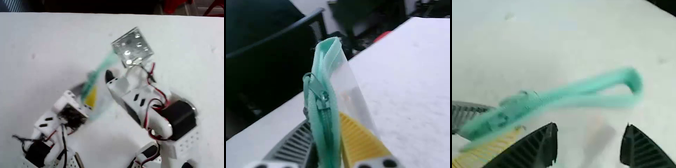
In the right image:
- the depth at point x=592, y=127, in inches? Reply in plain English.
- Point x=592, y=127 has a depth from the camera of 15 in.
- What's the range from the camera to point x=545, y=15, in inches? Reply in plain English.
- From the look of it, point x=545, y=15 is 20 in from the camera.
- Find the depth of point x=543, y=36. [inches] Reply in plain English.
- From the lens, point x=543, y=36 is about 19 in away.
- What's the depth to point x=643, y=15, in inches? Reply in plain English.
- The camera sees point x=643, y=15 at a depth of 20 in.
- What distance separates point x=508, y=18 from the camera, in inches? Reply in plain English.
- The camera depth at point x=508, y=18 is 19 in.
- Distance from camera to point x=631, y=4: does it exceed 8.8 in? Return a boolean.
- True
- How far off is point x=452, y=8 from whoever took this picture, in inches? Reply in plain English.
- From the lens, point x=452, y=8 is about 19 in away.
